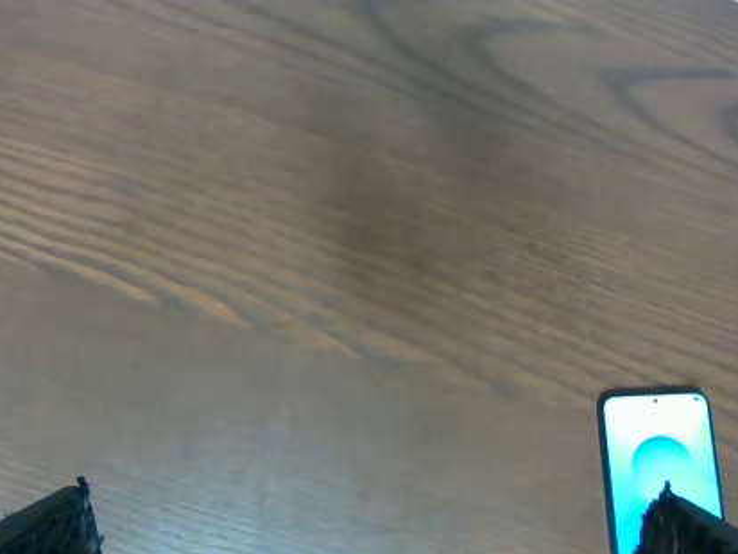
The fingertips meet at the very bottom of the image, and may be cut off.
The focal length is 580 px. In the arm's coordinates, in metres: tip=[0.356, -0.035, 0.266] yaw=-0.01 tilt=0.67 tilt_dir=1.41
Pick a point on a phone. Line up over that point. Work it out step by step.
Phone: pixel (654, 420)
Where the gripper would land: (322, 466)
Offset right in the picture: about 0.216 m
Offset up in the picture: about 0.029 m
Picture right, in the arm's axes = (cos(yaw), sin(yaw)) = (cos(-0.01), sin(-0.01)) = (1.000, -0.010)
Picture up, in the arm's axes = (-sin(yaw), cos(yaw)) = (0.010, 1.000)
Move = offset right * picture right + offset up * picture up = 0.216 * (1.000, -0.010) + 0.029 * (0.010, 1.000) = (0.216, 0.027) m
New position = tip + move = (0.356, -0.035) + (0.216, 0.027) = (0.572, -0.008) m
Distance to move = sqrt(0.216^2 + 0.027^2) = 0.218 m
Lined up before moving (within 0.02 m)? 0.218 >= 0.02, so no
